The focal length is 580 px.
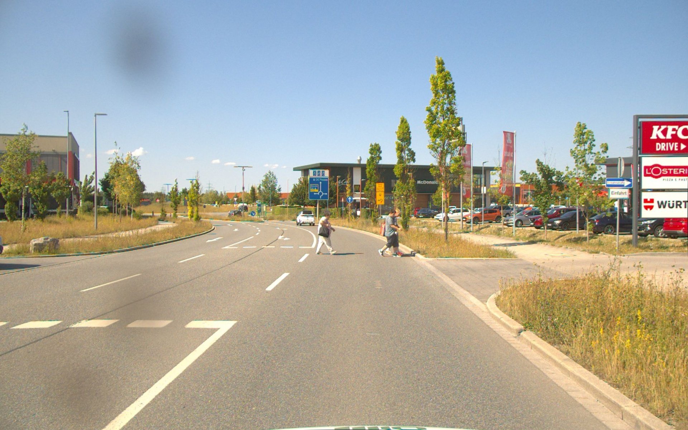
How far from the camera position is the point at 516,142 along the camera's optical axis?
37.9 meters

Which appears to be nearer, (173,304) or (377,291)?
(173,304)

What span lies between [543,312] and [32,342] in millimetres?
5998

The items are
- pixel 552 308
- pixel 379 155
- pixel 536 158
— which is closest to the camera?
pixel 552 308

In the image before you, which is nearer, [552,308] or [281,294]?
[552,308]

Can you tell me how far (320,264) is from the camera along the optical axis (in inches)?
643

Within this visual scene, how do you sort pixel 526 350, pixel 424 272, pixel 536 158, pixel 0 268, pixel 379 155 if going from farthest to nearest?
pixel 379 155, pixel 536 158, pixel 0 268, pixel 424 272, pixel 526 350

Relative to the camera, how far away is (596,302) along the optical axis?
689 centimetres

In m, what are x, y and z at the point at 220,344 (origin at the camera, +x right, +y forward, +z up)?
(-1.46, 6.57, -1.44)

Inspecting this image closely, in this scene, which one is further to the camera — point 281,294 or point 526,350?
point 281,294

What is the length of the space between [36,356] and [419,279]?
28.2 feet

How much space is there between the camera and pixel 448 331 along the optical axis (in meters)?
7.40

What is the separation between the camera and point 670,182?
20.0m

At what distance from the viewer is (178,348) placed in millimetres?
6317

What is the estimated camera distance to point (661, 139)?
1998 centimetres

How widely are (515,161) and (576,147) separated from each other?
892 cm

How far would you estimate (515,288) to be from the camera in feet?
33.7

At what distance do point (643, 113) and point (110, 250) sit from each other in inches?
781

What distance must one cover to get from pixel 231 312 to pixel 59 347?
2.65m

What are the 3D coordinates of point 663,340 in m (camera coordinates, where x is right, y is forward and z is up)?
(3.05, 5.62, -1.19)

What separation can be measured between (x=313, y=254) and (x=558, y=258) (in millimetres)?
7775

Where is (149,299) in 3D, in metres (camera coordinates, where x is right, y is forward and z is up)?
(-3.41, 9.84, -1.42)

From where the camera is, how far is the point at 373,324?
310 inches
